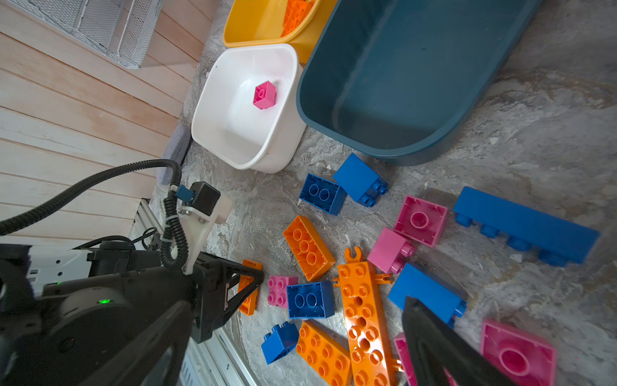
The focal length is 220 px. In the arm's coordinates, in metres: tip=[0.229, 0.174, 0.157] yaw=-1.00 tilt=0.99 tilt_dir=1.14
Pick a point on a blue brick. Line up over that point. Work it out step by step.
Blue brick: pixel (525, 224)
Where the gripper would land: (389, 286)
Gap right in the image ≈ 0.096 m
Gap up in the image ≈ 0.040 m
Image right, in the arm's axes = (cos(yaw), sin(yaw)) = (cos(-1.00), sin(-1.00)) = (0.540, -0.841)
Image up, in the arm's axes = (-sin(yaw), cos(yaw)) = (0.841, 0.540)
Move = gap right × image right + gap up × image up = 0.096 × (0.540, -0.841) + 0.040 × (0.841, 0.540) = (0.085, -0.059) m
New position = tip + move = (0.229, 0.174) + (0.085, -0.059) = (0.314, 0.115) m
Length of the move = √(0.085² + (-0.059)²) = 0.103 m
Lined up to begin with (within 0.02 m)? 0.103 ≥ 0.02, so no
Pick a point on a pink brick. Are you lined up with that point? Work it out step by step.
Pink brick: pixel (421, 223)
Where the gripper would land: (389, 286)
Gap right in the image ≈ 0.038 m
Gap up in the image ≈ 0.049 m
Image right, in the arm's axes = (cos(yaw), sin(yaw)) = (cos(-1.00), sin(-1.00)) = (0.540, -0.841)
Image up, in the arm's axes = (-sin(yaw), cos(yaw)) = (0.841, 0.540)
Move = gap right × image right + gap up × image up = 0.038 × (0.540, -0.841) + 0.049 × (0.841, 0.540) = (0.062, -0.005) m
New position = tip + move = (0.229, 0.174) + (0.062, -0.005) = (0.291, 0.169) m
Length of the move = √(0.062² + (-0.005)²) = 0.062 m
Lined up (within 0.02 m)? 0.062 ≥ 0.02, so no
